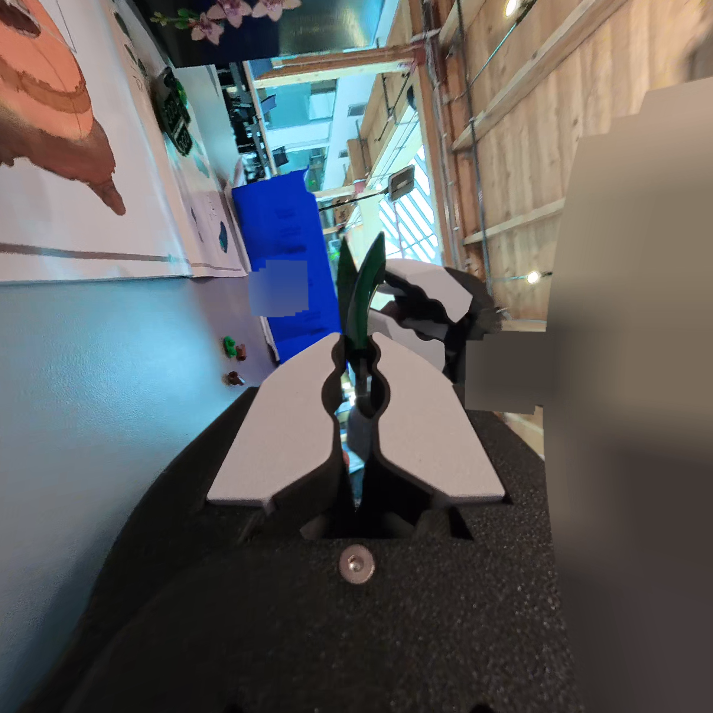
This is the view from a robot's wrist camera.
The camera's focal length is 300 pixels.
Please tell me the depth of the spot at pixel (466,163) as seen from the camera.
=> 165.4 inches
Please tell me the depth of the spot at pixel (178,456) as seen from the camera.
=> 2.9 inches
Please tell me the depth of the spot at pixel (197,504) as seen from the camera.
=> 2.5 inches
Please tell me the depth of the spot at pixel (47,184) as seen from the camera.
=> 3.4 inches
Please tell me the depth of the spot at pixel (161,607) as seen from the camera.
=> 1.8 inches
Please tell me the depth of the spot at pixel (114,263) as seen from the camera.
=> 4.1 inches
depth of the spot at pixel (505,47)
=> 125.3 inches
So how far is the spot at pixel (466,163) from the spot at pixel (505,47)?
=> 46.3 inches
